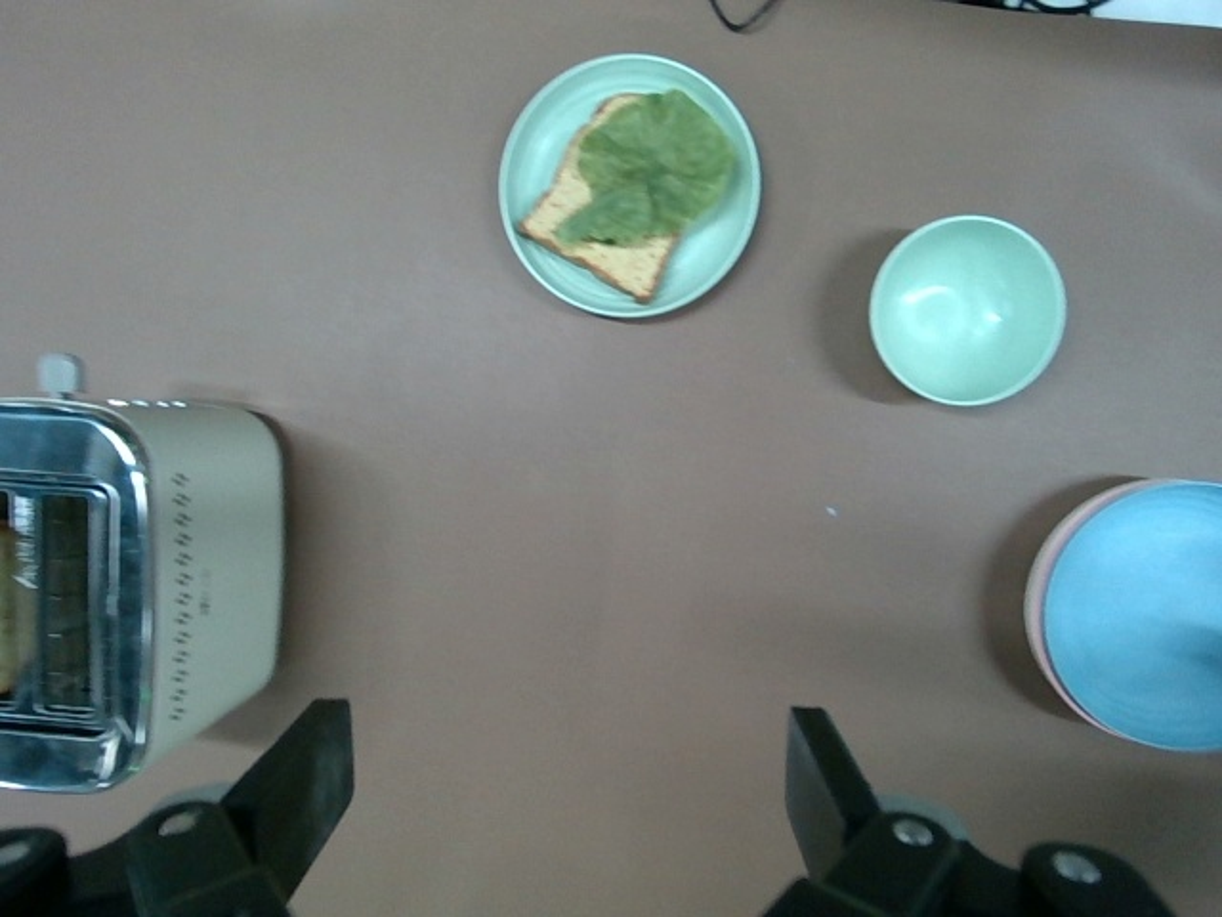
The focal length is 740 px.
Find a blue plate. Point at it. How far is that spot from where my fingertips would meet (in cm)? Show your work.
Where the fingertips would meet: at (570, 746), depth: about 16.4 cm
Blue plate: at (711, 247), depth: about 58.0 cm
Ahead = object depth - fingertip depth = 58.0 - 16.4 = 41.6 cm
Right of the fingertips: about 8.4 cm
Down from the fingertips: about -23.4 cm
Total distance = sqrt(ahead^2 + right^2 + down^2) = sqrt(41.6^2 + 8.4^2 + (-23.4)^2) = 48.5 cm
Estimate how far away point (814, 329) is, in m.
0.588
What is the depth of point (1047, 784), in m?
0.596
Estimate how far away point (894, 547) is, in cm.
59.4
